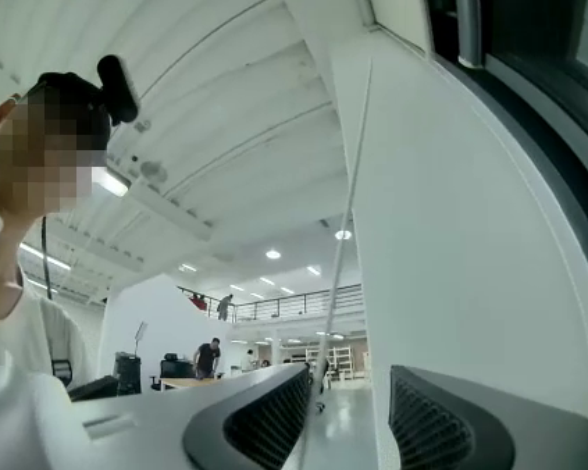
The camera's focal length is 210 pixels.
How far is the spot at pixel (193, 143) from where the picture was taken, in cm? about 150.6 centimetres
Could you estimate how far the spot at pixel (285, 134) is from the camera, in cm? about 142.0 centimetres
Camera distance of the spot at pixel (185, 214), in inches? about 84.6 inches
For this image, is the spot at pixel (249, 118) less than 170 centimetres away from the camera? yes
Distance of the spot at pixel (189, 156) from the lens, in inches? about 63.0 inches
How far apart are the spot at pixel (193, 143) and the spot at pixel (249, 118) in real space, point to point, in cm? about 47.5 centimetres
